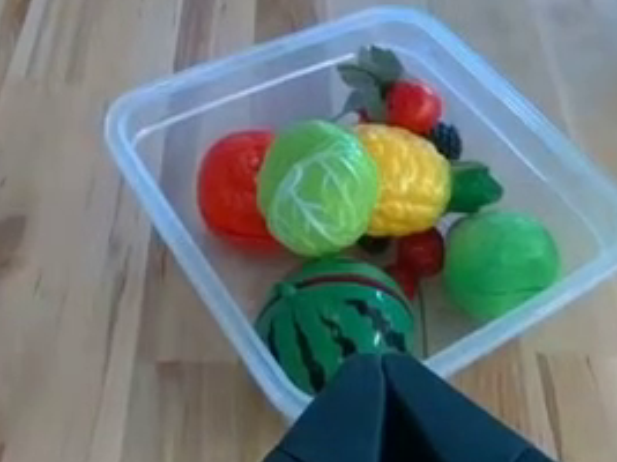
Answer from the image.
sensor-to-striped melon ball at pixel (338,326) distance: 271 mm
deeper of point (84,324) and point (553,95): point (553,95)
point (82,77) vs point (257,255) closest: point (257,255)
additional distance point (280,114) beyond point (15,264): 58 mm
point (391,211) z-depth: 331 mm
